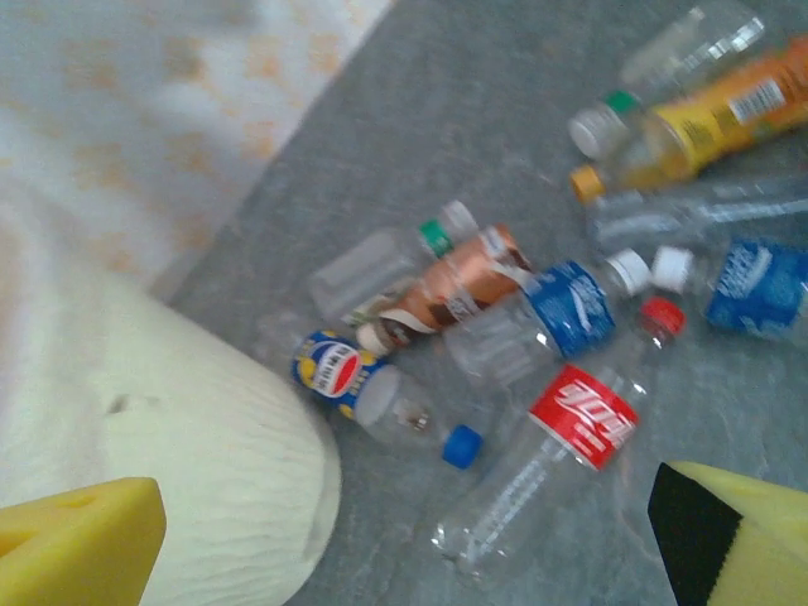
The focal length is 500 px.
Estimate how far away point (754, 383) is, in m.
0.352
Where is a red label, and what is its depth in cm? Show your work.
Location: (578, 409)
Edge pixels: (564, 441), (607, 388)
Span in the image = sqrt((607 - 564)^2 + (441 - 388)^2) = 68 px
True span: about 4.5 cm
Distance = focal length * true span / span in the image = 500 * 4.5 / 68 = 33.1 cm
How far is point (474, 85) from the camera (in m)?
0.566
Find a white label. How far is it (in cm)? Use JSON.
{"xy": [764, 100], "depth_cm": 37.4}
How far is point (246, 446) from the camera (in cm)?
30.7
